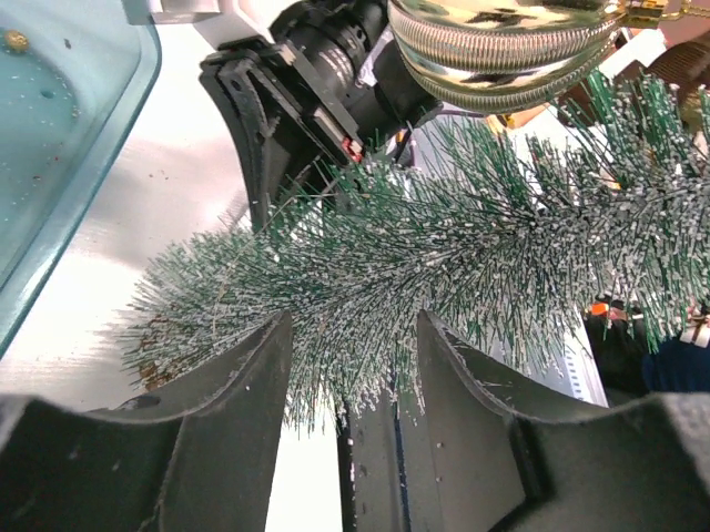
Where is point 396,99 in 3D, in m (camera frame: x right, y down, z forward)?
(0.042, -0.188, 0.477)

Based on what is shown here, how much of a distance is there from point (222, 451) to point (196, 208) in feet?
1.093

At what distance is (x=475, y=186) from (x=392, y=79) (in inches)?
13.65

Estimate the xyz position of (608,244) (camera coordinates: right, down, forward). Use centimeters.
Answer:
(8.7, -0.9, 15.0)

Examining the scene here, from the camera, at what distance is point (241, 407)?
8.5 centimetres

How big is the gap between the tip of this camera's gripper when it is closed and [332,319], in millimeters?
42

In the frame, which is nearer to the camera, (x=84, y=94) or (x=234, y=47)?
(x=234, y=47)

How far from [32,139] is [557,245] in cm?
35.1

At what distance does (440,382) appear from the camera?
108mm

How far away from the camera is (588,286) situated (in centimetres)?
15.7

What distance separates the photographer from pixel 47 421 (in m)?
0.038

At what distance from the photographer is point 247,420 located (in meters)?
0.090

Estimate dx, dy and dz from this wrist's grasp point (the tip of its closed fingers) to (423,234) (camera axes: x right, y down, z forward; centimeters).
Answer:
(2.8, -3.2, 2.4)

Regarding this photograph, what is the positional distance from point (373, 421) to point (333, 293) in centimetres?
25.6

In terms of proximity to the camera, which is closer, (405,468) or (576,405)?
(576,405)

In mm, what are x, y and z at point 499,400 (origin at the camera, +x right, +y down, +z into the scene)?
(24, 23, 74)

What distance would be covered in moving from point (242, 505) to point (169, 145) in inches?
14.27

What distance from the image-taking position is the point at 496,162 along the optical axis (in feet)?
0.528

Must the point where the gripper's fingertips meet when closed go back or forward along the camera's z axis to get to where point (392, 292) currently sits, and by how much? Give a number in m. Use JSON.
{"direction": "forward", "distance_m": 0.030}

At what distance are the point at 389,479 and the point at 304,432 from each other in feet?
0.322

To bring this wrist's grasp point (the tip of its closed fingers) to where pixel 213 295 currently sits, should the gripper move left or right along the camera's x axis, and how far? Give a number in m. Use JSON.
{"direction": "left", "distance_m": 0.075}

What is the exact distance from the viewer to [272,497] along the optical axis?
32.1 centimetres

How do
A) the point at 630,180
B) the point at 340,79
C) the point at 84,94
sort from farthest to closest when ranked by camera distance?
the point at 84,94 → the point at 340,79 → the point at 630,180

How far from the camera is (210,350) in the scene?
8.60 inches

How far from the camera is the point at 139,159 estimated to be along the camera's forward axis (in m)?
0.356

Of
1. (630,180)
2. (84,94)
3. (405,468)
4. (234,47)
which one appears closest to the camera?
(630,180)

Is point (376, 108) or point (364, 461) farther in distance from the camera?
point (376, 108)
